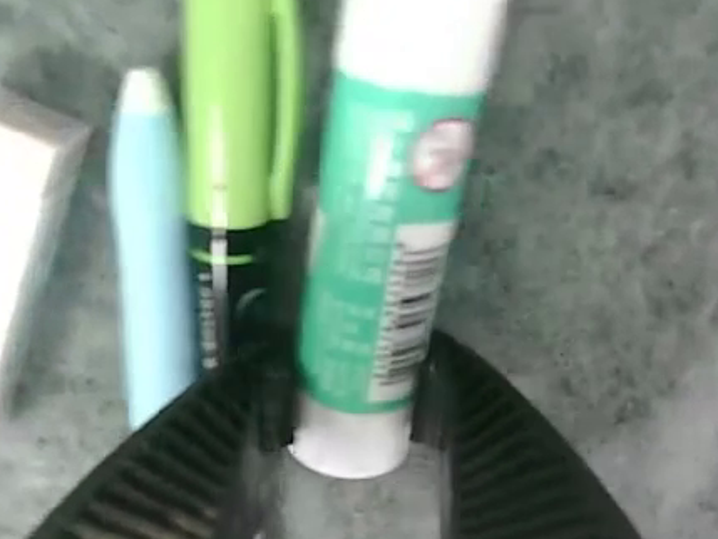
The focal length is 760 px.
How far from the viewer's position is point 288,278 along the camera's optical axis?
0.124 metres

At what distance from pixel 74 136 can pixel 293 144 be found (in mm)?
32

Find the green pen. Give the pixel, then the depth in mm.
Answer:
(235, 89), 101 mm

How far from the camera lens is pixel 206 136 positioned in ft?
0.341

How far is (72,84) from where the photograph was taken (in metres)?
0.111

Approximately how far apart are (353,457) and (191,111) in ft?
0.189

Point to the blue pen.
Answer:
(151, 258)

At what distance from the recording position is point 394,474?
0.454 feet

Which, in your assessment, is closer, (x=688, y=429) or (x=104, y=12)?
(x=104, y=12)

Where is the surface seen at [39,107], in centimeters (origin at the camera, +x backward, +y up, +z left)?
(-11.1, 2.4, 4.7)

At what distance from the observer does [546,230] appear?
0.386 feet

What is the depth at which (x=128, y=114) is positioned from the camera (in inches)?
4.09

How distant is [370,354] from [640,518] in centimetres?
6.5

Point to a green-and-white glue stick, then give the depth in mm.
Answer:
[399,189], 101 mm

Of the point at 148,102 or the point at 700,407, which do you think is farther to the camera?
the point at 700,407

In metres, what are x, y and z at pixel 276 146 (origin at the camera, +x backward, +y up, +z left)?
(-0.107, 0.017, 0.012)

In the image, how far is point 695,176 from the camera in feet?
0.371

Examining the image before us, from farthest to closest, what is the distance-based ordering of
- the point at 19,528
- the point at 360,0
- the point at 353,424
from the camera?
the point at 19,528 > the point at 353,424 > the point at 360,0

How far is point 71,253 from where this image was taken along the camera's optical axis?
4.81 inches

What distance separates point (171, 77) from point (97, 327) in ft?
0.146
